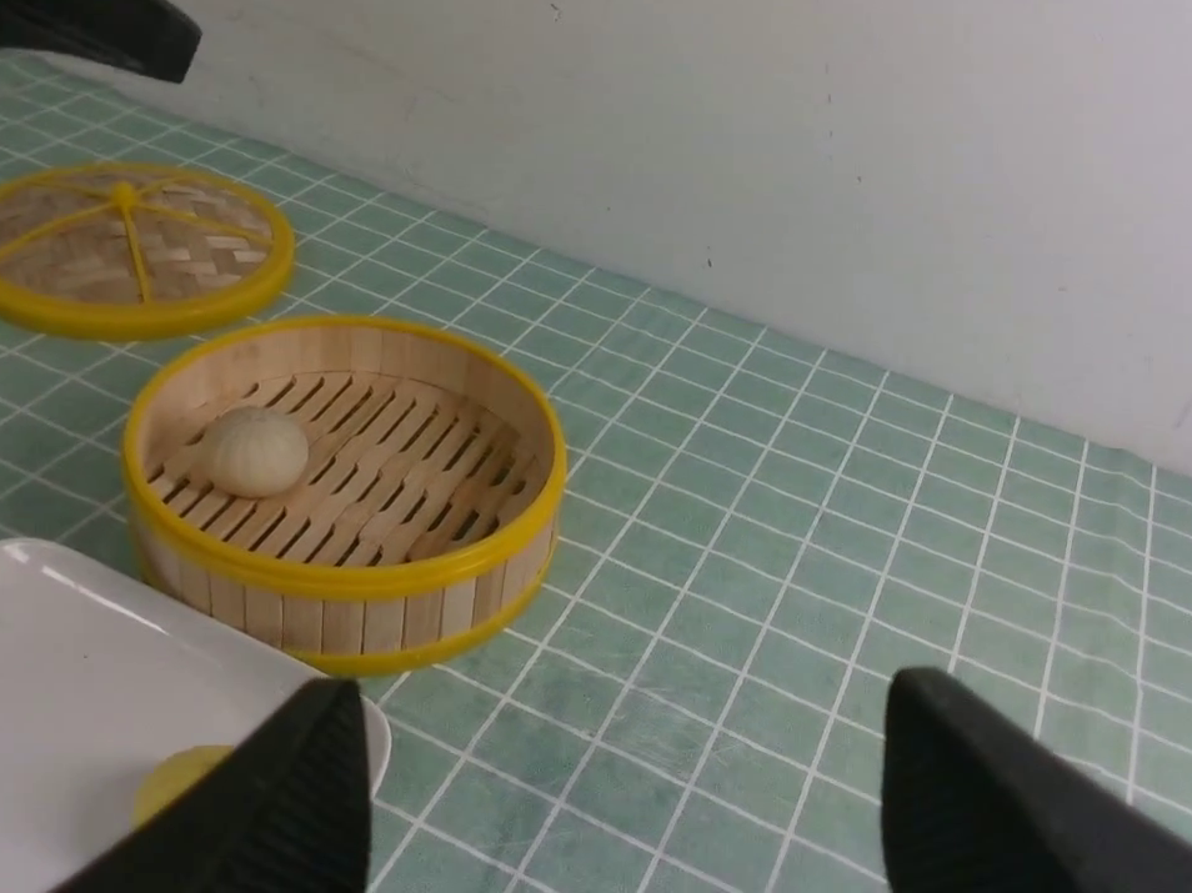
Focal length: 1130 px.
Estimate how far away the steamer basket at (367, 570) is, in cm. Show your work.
Actual size ≈ 20.7 cm
Edge pixels: (130, 495), (561, 495)
Size in the image = 561 - 130 = 431 px
Depth = focal length · actual size / size in the image = 1130 · 20.7 / 431 = 54.3 cm
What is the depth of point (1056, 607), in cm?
66.6
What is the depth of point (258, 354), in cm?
66.1
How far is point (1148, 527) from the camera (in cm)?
74.1
